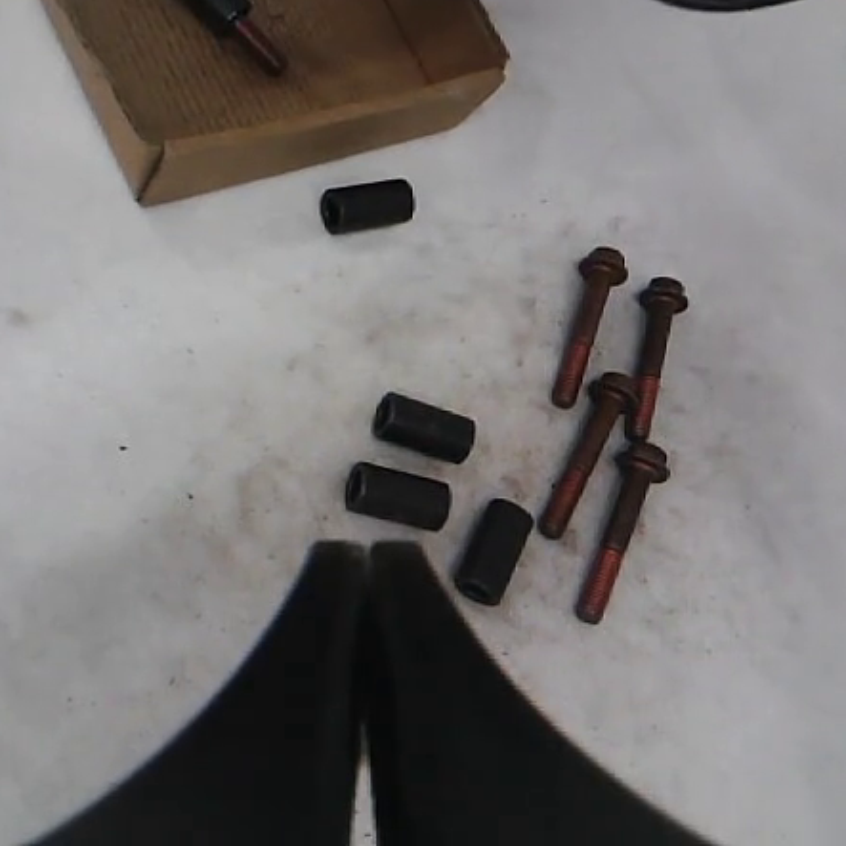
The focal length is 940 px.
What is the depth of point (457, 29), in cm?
39.4
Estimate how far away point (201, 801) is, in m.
0.064
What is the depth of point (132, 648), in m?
0.284
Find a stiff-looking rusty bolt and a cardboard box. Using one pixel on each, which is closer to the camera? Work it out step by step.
Stiff-looking rusty bolt: at (644, 463), depth ≈ 36.4 cm
Cardboard box: at (380, 25), depth ≈ 41.2 cm
Comparison: 36.4 < 41.2
Closer to the camera: stiff-looking rusty bolt
